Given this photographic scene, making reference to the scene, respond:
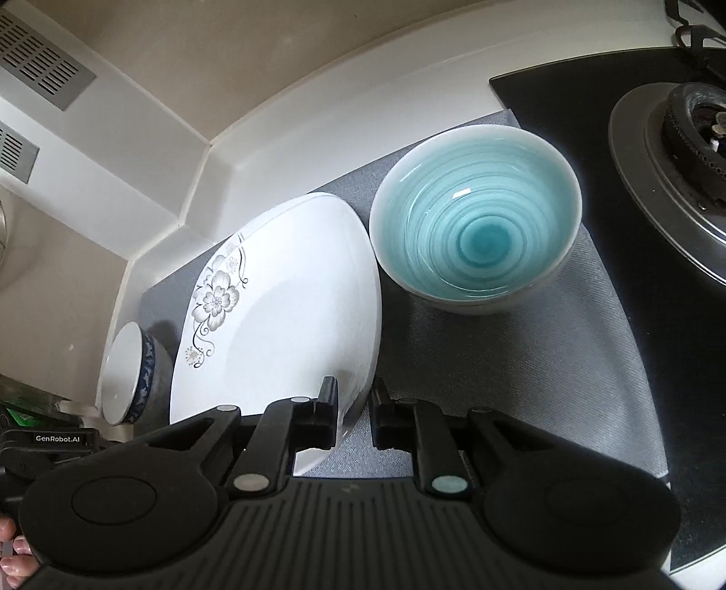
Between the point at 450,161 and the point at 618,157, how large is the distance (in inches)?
4.96

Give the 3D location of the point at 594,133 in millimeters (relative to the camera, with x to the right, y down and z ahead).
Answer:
(182, -125, 179)

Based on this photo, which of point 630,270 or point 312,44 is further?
point 312,44

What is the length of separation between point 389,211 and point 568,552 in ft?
0.63

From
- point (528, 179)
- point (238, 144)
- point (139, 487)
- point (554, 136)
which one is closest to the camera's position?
point (139, 487)

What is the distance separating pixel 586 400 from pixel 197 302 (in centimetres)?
29.8

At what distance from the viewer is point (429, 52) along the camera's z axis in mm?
296

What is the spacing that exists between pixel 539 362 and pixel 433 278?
7.8 centimetres

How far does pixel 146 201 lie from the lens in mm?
328

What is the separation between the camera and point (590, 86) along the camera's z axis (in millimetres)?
192

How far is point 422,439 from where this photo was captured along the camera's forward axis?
0.07 metres

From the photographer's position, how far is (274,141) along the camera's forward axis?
0.41 meters

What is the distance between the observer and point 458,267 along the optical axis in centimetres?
19.8

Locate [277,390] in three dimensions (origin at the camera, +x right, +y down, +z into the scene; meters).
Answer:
(-0.045, 0.055, 0.205)

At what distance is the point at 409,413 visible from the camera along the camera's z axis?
0.10 m

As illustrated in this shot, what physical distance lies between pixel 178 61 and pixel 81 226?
0.810 ft

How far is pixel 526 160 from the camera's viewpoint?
16.9 cm

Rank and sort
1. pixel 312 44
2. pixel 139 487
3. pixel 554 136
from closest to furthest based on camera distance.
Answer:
pixel 139 487 < pixel 554 136 < pixel 312 44

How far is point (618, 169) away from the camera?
0.16 m

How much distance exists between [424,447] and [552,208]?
161mm

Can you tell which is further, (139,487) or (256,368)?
(256,368)

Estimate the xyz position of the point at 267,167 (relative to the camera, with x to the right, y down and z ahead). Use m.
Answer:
(-0.104, -0.169, 0.396)

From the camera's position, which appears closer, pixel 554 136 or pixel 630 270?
pixel 630 270
